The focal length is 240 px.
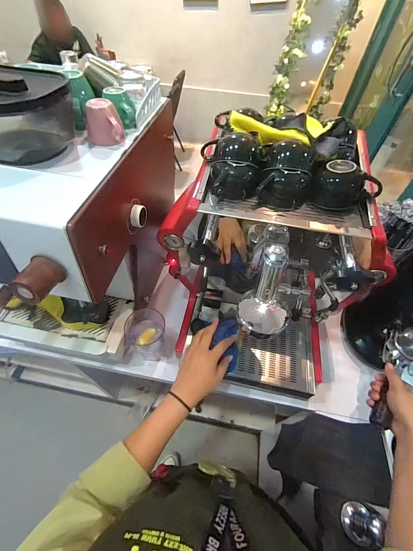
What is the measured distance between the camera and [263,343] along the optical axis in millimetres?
570

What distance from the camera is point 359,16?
5.716 ft

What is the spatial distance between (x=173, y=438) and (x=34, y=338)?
931 mm

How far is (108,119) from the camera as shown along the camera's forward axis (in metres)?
0.398

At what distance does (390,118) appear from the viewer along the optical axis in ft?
5.199

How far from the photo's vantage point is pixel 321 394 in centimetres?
58.3

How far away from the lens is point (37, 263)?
0.330 metres

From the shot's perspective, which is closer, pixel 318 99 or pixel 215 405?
pixel 215 405

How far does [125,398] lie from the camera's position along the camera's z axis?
4.199 feet

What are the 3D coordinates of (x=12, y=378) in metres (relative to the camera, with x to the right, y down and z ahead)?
(-1.003, 0.530, 1.263)

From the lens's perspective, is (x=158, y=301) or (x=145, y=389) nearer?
(x=158, y=301)

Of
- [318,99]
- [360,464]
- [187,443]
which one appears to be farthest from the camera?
[318,99]

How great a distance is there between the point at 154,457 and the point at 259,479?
102.6 centimetres

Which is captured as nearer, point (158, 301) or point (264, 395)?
point (264, 395)

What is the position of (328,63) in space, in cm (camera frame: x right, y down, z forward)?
(97.1, -168.5, 194.7)

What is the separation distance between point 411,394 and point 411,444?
86mm

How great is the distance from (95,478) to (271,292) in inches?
15.94

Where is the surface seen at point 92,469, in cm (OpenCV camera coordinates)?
(-17.6, 30.0, 37.9)

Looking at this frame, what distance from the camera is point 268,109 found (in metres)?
2.257

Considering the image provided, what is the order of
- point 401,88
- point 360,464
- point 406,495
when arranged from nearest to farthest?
point 406,495, point 360,464, point 401,88

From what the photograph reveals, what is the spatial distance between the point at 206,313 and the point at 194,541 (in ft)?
1.330

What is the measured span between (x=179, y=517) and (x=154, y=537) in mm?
47

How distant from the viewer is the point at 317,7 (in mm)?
1899
